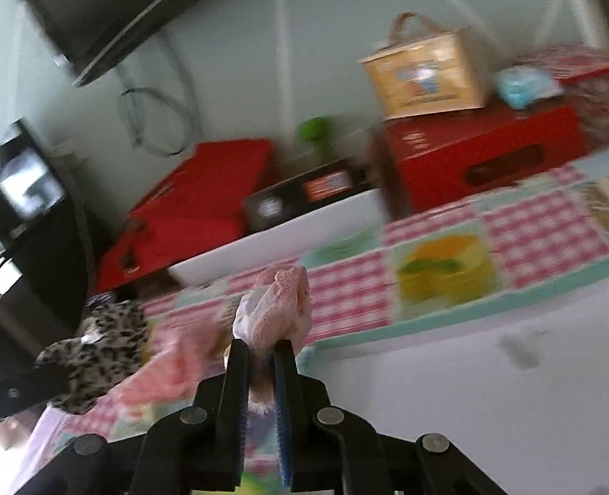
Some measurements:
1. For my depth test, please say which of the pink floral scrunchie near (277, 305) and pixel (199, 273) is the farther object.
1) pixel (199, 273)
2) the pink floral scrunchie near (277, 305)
1
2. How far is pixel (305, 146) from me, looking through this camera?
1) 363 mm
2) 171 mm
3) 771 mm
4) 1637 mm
3
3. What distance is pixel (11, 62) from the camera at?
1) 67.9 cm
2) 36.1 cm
1
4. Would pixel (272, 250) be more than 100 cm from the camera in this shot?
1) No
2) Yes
1
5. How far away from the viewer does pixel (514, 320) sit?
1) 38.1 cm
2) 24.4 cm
2
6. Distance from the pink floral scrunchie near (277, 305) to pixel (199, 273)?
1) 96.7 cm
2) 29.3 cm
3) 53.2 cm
3
